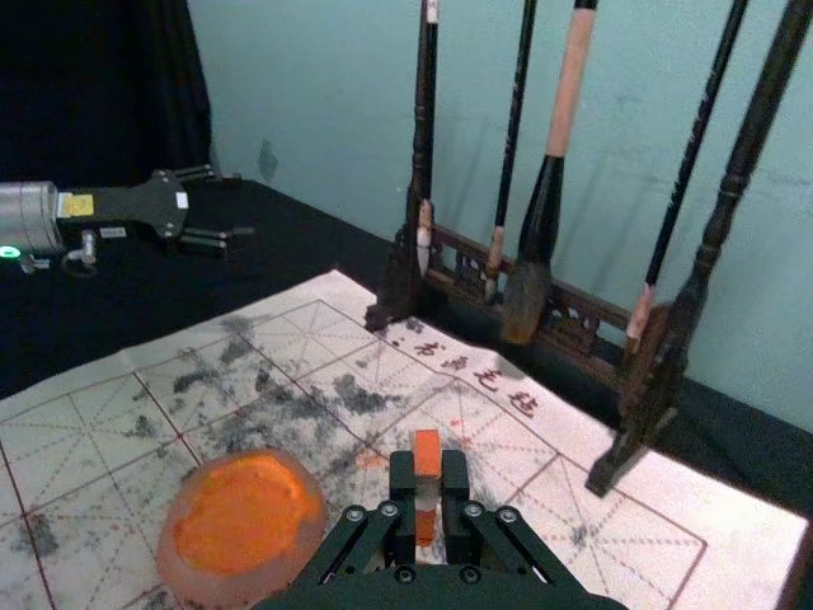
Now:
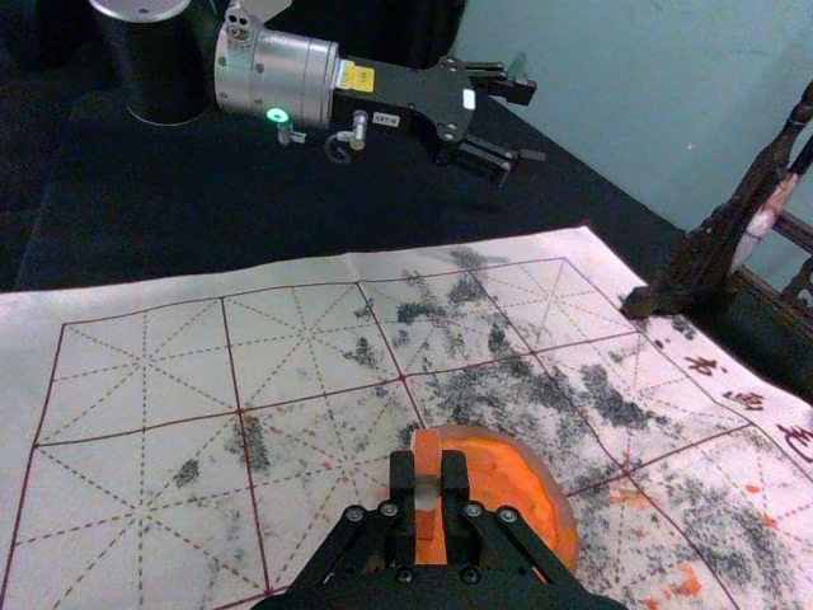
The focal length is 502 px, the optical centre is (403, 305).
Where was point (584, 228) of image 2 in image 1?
[334, 271]
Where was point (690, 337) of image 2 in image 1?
[419, 331]
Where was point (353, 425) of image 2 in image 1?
[138, 487]
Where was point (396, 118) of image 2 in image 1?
[122, 229]
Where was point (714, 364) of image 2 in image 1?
[436, 345]
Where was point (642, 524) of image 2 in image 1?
[378, 475]
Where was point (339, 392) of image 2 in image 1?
[123, 465]
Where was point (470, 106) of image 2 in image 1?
[184, 205]
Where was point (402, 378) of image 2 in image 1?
[179, 436]
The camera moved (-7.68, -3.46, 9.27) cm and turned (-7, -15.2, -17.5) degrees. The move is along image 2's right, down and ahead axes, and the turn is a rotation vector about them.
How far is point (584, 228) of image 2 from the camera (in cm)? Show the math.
Same point in image 1: (334, 271)
Lens distortion: small
Corrected for the turn = (334, 271) rotated by (7, 15.2, 17.5) degrees = (489, 210)
Disparity in x = 489 − 584 = -95 px
Pixels from centre = 489 − 403 = 86 px
Depth = (focal length × move right − pixels from centre × move ahead) ÷ disparity = (502 × (-7.68) − 86 × 9.27) ÷ (-95) = (-3855.36 − 797.22) ÷ (-95) = -4652.58 ÷ (-95) = 49.0 cm
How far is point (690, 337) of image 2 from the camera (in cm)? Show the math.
Same point in image 1: (419, 331)
Lens distortion: small
Corrected for the turn = (419, 331) rotated by (7, 15.2, 17.5) degrees = (555, 295)
Disparity in x = 555 − 690 = -135 px
Pixels from centre = 555 − 403 = 152 px
Depth = (focal length × move right − pixels from centre × move ahead) ÷ disparity = (502 × (-7.68) − 152 × 9.27) ÷ (-135) = (-3855.36 − 1409.04) ÷ (-135) = -5264.4 ÷ (-135) = 39.0 cm
